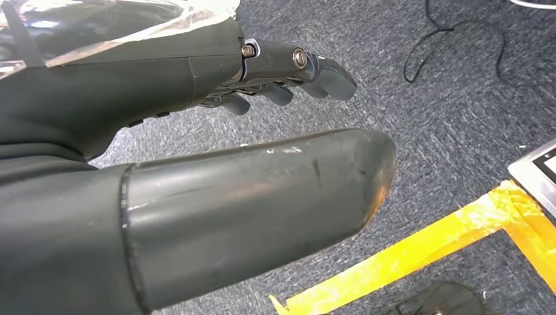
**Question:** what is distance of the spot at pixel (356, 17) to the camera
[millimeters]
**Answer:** 760 mm

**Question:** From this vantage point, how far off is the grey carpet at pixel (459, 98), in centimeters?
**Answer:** 57.7 cm

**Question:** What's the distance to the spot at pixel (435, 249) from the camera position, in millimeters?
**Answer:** 522 mm

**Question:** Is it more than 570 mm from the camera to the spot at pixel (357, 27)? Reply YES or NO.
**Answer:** YES

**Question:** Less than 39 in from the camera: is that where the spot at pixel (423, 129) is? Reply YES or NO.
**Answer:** YES

